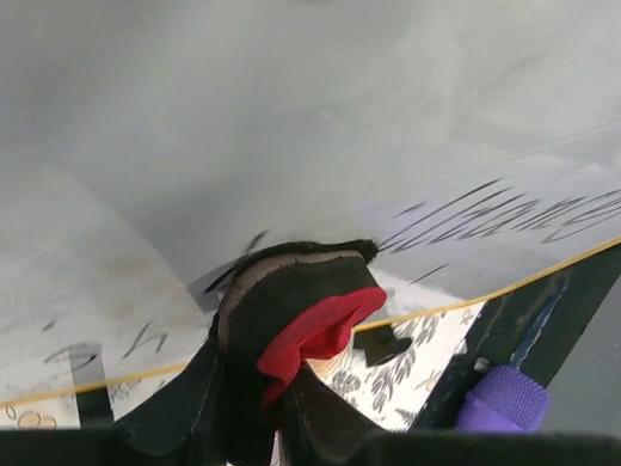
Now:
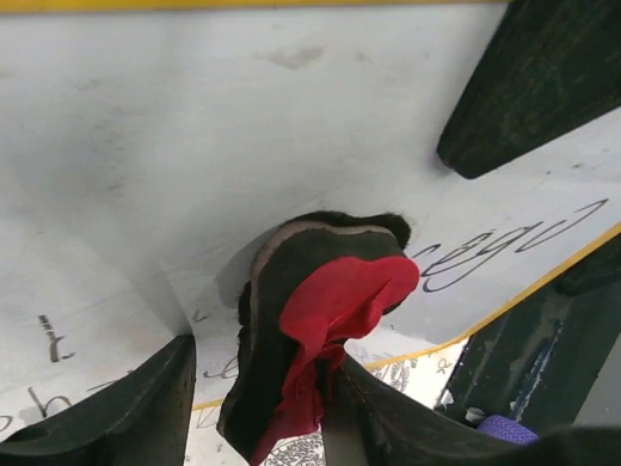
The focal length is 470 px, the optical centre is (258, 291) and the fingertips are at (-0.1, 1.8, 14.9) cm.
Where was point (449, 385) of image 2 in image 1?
[467, 336]
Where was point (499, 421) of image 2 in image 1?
[506, 370]
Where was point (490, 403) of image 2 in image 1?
[496, 354]
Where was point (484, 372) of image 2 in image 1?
[495, 324]
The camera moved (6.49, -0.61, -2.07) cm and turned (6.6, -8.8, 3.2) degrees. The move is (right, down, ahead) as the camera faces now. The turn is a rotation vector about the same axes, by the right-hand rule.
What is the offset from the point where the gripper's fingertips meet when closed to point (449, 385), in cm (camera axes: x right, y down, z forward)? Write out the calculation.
Match in image 1: (467, 336)
Lens distortion: small
Without the rotation = (467, 336) rotated by (-6.6, 8.8, -3.2) degrees = (569, 383)
Parallax in x = 569 - 449 = 120 px
Pixels from centre = 569 - 258 = 311 px
Depth = (focal length * move right - pixels from centre * move ahead) / parallax = (470 * 6.49 - 311 * (-2.07)) / 120 = (3050.3 - (-643.77)) / 120 = 3694.07 / 120 = 30.8 cm
Right of the camera = (x - centre x) * depth / focal length = (449 - 258) * 30.8 / 470 = 12.5 cm
Down from the camera = (y - centre y) * depth / focal length = (385 - 291) * 30.8 / 470 = 6.2 cm
From the fingertips = (right, down, depth) - fingertips = (12.5, 6.2, 30.8) - (-0.1, 1.8, 14.9) = (12.6, 4.4, 15.9) cm
Between the fingers? no
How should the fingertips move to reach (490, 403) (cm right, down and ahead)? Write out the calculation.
Match in image 1: (496, 354)
Lens distortion: small
Without the rotation = (496, 354) rotated by (-6.6, 8.8, -3.2) degrees = (607, 402)
Parallax in x = 607 - 490 = 117 px
Pixels from centre = 607 - 258 = 349 px
Depth = (focal length * move right - pixels from centre * move ahead) / parallax = (470 * 6.49 - 349 * (-2.07)) / 117 = (3050.3 - (-722.43)) / 117 = 3772.73 / 117 = 32.2 cm
Right of the camera ~ 16.1 cm
Down from the camera ~ 7.8 cm
From the fingertips = (right, down, depth) - fingertips = (16.1, 7.8, 32.2) - (-0.1, 1.8, 14.9) = (16.2, 6.0, 17.3) cm
Between the fingers? no
